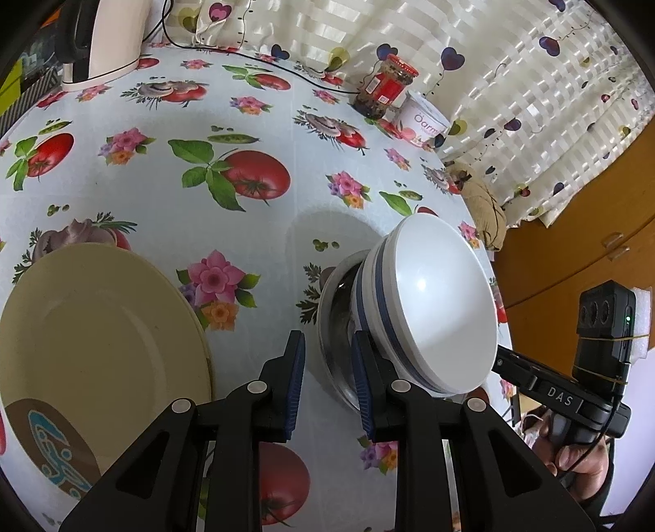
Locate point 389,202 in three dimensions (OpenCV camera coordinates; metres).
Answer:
(0.080, -0.090, 0.298)

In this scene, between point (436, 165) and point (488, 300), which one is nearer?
point (488, 300)

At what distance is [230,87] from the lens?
0.870 ft

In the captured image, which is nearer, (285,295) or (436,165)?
(285,295)

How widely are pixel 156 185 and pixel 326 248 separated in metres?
0.157

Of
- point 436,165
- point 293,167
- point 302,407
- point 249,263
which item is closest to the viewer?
point 302,407

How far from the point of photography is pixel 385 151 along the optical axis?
36.4cm

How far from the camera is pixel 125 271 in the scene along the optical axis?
0.354ft

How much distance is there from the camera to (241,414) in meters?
0.065

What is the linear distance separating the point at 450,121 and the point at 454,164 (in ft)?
0.708

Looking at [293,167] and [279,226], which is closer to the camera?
[279,226]

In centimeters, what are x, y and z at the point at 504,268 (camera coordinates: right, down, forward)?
(75.8, -2.6, 87.3)

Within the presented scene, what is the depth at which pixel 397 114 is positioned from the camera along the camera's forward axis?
428mm

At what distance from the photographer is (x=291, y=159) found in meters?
0.247

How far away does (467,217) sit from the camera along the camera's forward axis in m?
0.399

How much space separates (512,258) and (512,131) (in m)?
0.524

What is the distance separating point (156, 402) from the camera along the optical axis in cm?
9.4

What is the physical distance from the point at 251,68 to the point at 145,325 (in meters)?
0.449

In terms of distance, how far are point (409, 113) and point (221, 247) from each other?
0.440 m

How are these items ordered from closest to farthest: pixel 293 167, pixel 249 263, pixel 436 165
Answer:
pixel 249 263
pixel 293 167
pixel 436 165

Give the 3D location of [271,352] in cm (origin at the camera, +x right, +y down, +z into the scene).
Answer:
(-3.6, 5.1, 15.9)

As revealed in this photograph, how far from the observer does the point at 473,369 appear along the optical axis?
123 millimetres

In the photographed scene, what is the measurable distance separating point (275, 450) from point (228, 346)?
0.075m
